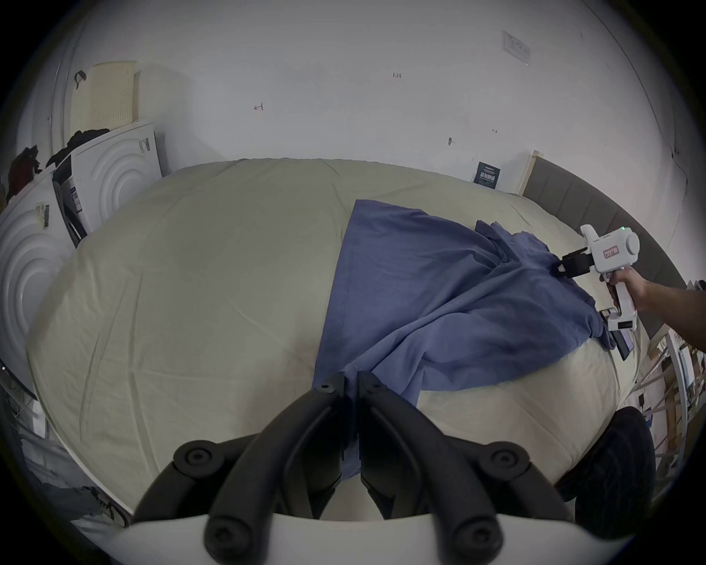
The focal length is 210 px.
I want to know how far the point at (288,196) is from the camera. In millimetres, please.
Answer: About 439 millimetres
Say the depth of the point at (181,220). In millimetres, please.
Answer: About 343 millimetres
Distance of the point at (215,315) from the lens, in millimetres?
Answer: About 199 millimetres
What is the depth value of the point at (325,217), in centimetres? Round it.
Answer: About 37 centimetres
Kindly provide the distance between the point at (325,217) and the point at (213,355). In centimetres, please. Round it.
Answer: About 30 centimetres
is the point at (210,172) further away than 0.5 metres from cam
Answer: Yep
